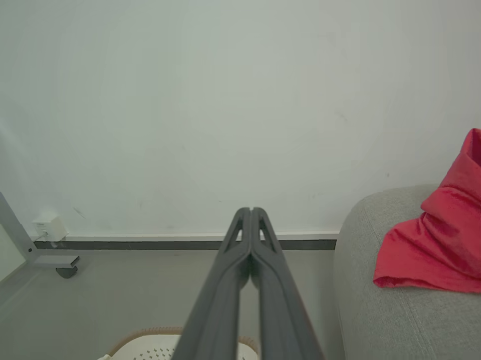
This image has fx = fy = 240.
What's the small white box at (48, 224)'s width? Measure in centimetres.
Just about 9.3 centimetres.
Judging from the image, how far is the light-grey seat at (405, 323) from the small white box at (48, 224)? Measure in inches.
Straight line: 43.5 inches.
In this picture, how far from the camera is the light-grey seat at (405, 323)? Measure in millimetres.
Close to 245 millimetres.
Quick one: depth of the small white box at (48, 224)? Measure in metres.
I'd estimate 0.871 metres.
